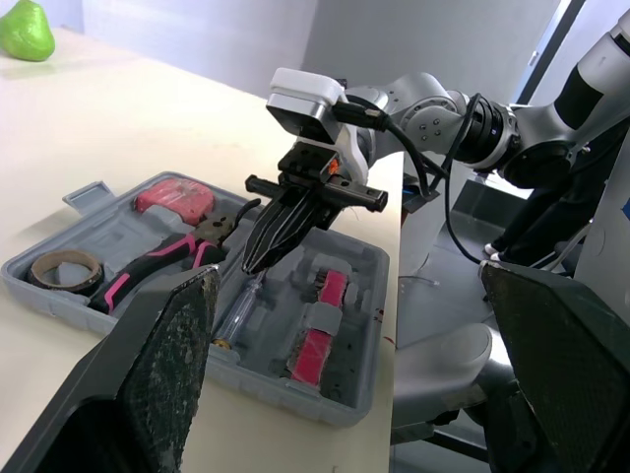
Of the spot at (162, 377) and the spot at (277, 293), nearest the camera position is the spot at (162, 377).
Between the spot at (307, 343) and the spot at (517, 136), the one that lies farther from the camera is the spot at (517, 136).
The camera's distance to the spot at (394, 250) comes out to 0.389 m.
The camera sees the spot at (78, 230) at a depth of 0.280 m.
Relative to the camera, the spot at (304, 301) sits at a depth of 0.292 m.
